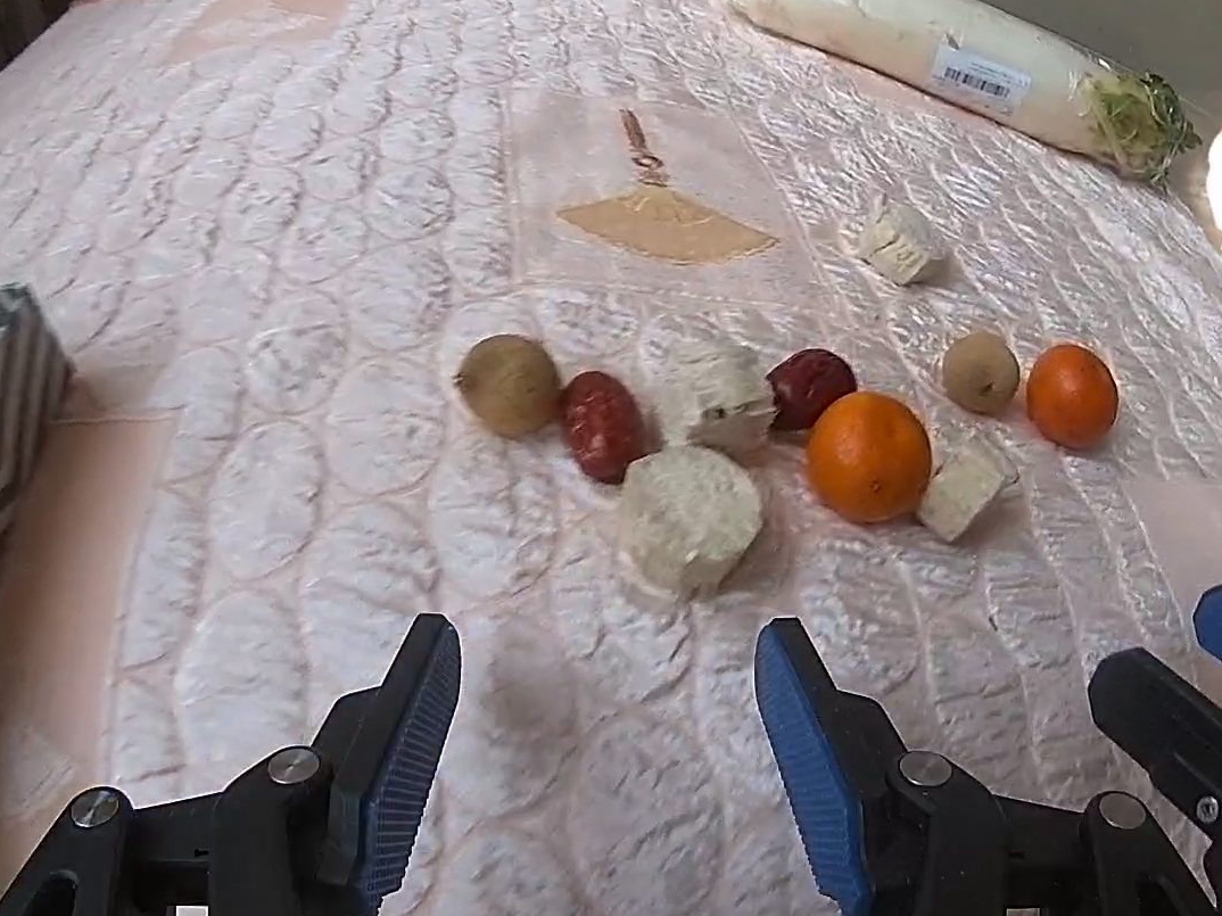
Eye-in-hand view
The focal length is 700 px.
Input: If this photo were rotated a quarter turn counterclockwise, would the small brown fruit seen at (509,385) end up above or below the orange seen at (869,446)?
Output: Below
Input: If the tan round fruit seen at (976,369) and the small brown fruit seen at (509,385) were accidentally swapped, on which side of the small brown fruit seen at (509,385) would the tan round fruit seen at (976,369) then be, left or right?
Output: Left
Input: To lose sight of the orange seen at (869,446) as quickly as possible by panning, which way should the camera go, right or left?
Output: Left
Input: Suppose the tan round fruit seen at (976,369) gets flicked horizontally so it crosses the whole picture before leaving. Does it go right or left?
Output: Left
